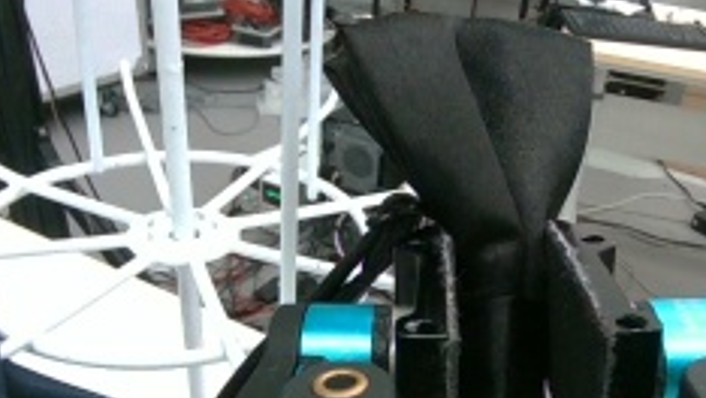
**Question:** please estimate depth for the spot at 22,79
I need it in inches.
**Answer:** 53.1

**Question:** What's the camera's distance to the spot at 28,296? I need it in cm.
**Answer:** 48.2

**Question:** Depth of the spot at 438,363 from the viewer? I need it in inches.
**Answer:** 3.1

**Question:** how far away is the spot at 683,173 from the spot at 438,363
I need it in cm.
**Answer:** 256.1

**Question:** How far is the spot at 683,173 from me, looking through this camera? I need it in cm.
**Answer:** 232.6

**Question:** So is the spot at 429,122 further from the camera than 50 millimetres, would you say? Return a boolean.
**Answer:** True

